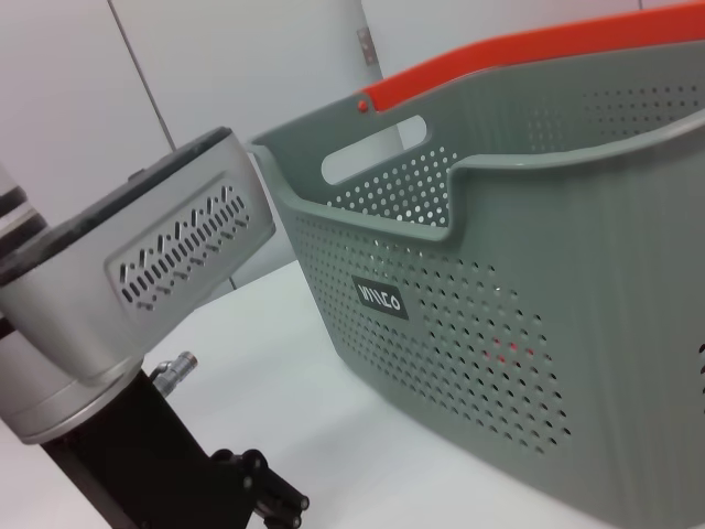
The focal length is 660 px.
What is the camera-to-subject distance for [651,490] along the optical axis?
0.29 meters

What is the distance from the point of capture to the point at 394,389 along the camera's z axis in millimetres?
451

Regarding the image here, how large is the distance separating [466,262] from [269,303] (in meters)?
0.45

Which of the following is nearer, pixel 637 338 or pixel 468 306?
pixel 637 338

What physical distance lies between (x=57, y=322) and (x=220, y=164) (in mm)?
93

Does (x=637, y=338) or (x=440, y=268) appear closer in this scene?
(x=637, y=338)

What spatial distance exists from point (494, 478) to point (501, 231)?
175mm

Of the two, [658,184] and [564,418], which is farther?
[564,418]

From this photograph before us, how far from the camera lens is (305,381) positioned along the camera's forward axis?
0.55 meters

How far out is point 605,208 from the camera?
0.23 metres

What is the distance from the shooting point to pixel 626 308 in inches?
9.95

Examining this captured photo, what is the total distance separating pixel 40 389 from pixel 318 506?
0.21 meters

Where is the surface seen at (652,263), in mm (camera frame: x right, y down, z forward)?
(107, -2, 244)

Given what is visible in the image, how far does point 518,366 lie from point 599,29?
291mm

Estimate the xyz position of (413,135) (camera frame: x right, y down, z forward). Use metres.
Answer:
(0.070, -0.170, 0.849)

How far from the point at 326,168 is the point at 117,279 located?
1.998 feet

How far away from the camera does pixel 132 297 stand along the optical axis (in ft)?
0.84

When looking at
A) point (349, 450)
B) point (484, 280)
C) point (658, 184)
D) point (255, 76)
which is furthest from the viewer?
point (255, 76)

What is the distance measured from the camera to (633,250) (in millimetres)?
241

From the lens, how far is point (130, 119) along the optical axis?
0.74 meters

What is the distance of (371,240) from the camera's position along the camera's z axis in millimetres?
364

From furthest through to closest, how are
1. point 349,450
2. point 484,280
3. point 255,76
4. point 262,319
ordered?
point 255,76, point 262,319, point 349,450, point 484,280

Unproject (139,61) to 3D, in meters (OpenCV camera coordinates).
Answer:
(-0.239, -0.226, 0.732)
